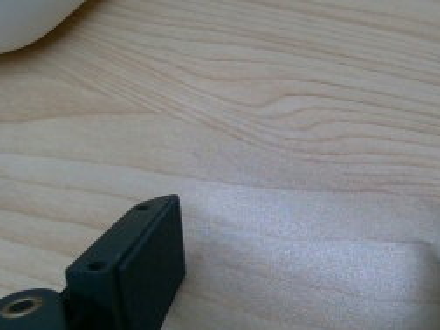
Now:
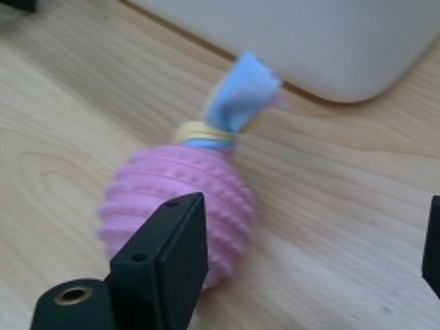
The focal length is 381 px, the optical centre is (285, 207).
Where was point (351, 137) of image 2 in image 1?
[6, 105]
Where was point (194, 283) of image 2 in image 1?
on the gripper
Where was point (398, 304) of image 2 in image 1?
out of view
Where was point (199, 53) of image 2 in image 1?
out of view
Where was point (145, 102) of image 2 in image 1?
out of view
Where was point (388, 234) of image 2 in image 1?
[38, 248]
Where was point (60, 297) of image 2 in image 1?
on the gripper
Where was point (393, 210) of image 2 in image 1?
[53, 206]
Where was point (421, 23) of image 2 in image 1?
out of view
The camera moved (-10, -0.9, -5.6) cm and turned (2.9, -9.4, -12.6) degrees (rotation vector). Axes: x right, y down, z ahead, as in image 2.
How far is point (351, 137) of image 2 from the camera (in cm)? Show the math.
In image 1: (6, 105)
Lens distortion: small
Without the rotation = (6, 105) rotated by (-2.9, 9.4, 12.6) degrees = (118, 88)
Shift in x = 118 - 351 = -233 px
Pixels from centre = 118 - 285 = -167 px
Depth = (focal length × move right - pixels from centre × move ahead) / shift = (381 × (-10) - (-167) × (-5.6)) / (-233) = (-3810 - 935.2) / (-233) = -4745.2 / (-233) = 20.4 cm
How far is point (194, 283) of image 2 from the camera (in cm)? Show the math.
In image 1: it moves with the camera, so can't triangulate
Depth ≈ 9.2 cm
